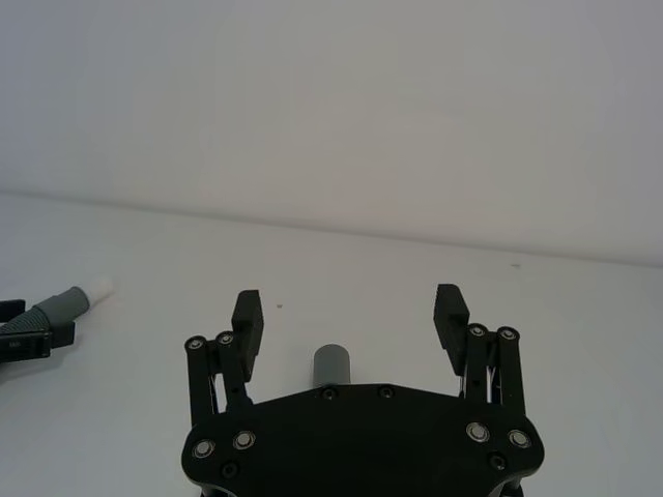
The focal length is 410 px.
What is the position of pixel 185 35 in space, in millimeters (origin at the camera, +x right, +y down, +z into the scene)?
(-154, -222, 421)

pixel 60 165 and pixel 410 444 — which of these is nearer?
pixel 410 444

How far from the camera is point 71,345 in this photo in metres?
0.34

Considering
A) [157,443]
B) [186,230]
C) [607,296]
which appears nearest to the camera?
[157,443]

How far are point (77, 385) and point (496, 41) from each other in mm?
461

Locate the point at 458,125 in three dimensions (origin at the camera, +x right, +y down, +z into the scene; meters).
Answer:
(0.130, -0.128, 0.423)

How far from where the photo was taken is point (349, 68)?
40.9 cm

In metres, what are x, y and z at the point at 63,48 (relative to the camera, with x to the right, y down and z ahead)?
(-0.305, -0.227, 0.455)

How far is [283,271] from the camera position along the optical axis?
438 mm

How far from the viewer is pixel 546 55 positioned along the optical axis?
375mm

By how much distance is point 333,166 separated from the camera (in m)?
0.47

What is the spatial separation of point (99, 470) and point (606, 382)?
0.38 m

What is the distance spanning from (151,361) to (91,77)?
0.35m

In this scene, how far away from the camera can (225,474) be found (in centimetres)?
9.9

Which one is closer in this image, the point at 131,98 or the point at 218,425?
the point at 218,425

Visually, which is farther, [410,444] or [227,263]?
[227,263]

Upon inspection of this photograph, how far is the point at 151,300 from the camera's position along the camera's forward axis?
1.283 feet

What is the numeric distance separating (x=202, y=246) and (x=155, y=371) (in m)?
0.18

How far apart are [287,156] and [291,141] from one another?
0.066 feet

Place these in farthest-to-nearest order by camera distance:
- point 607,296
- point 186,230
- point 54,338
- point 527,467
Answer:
point 186,230 → point 607,296 → point 54,338 → point 527,467

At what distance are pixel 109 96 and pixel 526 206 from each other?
0.50 m

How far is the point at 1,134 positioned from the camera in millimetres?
532

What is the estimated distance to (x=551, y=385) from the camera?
0.32 meters
